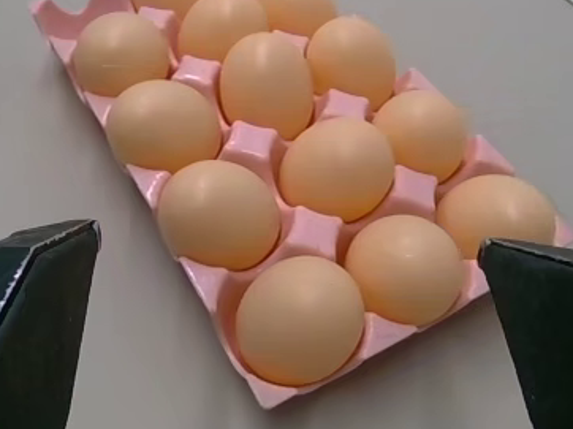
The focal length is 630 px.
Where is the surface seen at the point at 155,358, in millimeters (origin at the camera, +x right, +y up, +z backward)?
(-46, -51, -221)

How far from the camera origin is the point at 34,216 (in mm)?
256

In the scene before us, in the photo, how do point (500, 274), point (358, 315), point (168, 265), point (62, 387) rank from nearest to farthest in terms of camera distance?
point (62, 387) < point (500, 274) < point (358, 315) < point (168, 265)

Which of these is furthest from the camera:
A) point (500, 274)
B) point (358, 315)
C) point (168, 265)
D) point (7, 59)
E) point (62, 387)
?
point (7, 59)

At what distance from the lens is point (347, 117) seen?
24.4 centimetres

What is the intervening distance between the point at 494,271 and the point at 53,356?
0.069 m

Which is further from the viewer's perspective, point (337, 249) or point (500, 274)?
point (337, 249)

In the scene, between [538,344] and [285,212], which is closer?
[538,344]

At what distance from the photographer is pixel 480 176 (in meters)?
0.242

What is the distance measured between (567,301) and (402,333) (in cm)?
13.2

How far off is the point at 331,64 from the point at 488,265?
0.182 metres

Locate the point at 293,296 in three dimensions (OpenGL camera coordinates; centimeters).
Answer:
(0.2, -2.5, -19.4)

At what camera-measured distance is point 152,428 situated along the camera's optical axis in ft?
0.668

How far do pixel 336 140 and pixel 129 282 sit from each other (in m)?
0.096

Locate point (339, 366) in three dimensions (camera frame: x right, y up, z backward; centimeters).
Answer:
(1.7, -4.8, -20.0)

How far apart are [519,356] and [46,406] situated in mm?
67

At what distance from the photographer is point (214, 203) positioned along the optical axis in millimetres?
212

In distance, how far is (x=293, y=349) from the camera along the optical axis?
7.59 inches

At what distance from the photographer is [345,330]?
7.69 inches

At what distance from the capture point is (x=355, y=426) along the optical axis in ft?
0.691

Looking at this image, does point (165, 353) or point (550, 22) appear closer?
point (165, 353)

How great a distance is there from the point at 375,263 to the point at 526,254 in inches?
4.64

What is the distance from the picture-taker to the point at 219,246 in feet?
0.699
